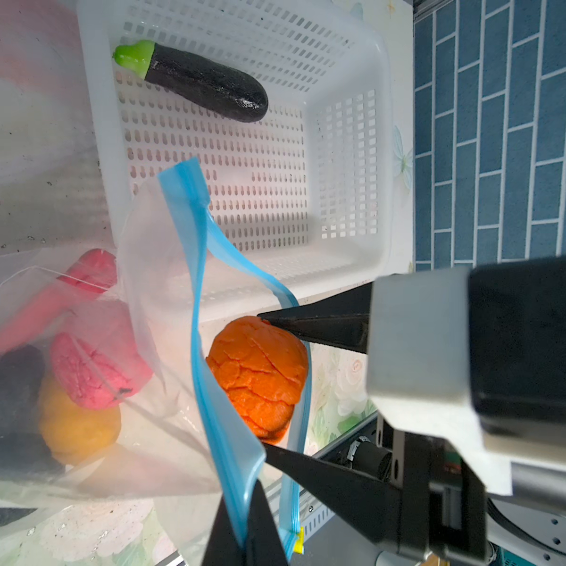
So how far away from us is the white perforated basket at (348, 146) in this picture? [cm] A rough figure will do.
Maybe 42cm.
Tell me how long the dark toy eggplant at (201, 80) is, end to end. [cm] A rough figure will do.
Roughly 16cm.
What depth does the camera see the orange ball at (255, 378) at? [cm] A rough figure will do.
Close to 14cm.
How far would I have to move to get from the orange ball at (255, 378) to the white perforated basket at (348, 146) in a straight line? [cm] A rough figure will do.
~38cm
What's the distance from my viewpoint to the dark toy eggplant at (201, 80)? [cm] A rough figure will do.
31cm from the camera.
